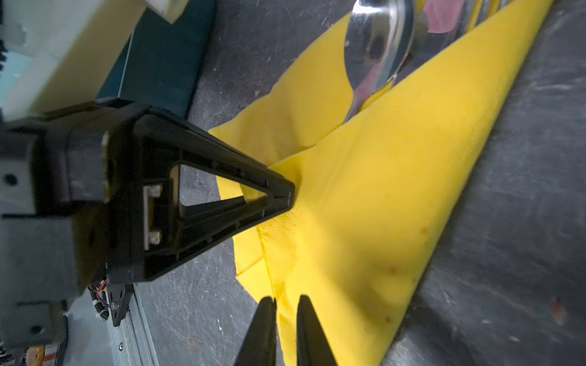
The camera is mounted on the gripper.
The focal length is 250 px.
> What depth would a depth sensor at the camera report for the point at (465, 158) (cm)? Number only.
9.4
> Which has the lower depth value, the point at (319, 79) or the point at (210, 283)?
point at (319, 79)
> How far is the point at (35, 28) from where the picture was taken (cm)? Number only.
7.8
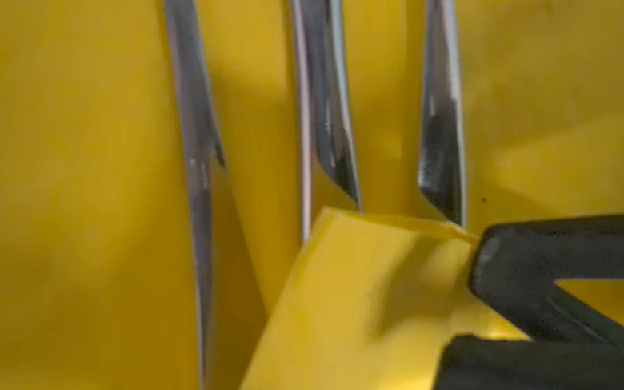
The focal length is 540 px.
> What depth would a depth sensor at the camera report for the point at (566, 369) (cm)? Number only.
7.5
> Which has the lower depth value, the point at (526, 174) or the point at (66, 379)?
point at (66, 379)
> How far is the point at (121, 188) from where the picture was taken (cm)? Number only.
9.3
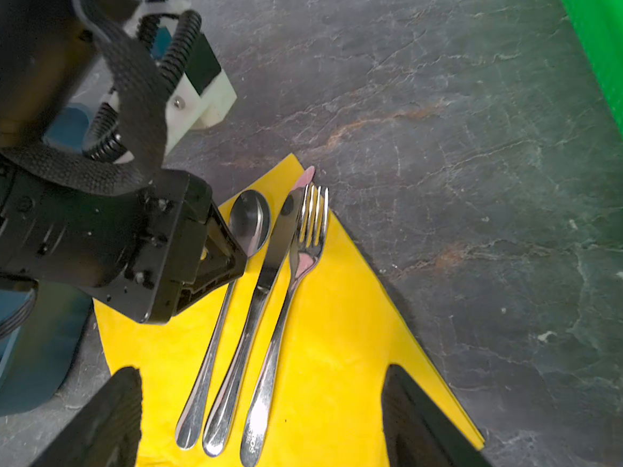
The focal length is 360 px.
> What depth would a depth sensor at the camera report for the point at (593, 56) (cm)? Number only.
22.1
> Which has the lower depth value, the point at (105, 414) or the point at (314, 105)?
point at (105, 414)
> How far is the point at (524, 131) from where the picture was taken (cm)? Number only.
24.3
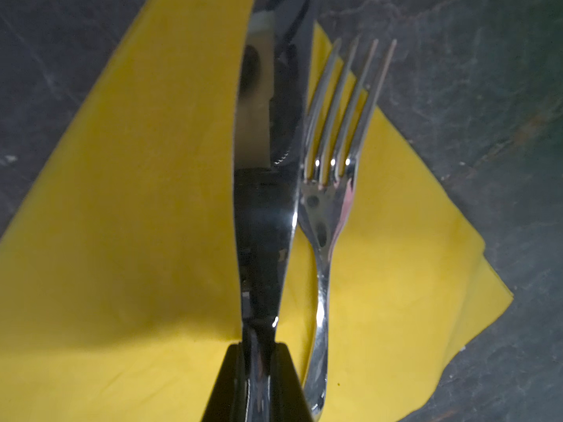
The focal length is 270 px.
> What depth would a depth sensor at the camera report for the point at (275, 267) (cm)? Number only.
8.5
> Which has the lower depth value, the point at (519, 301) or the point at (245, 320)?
point at (245, 320)
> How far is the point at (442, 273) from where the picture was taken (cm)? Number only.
12.8
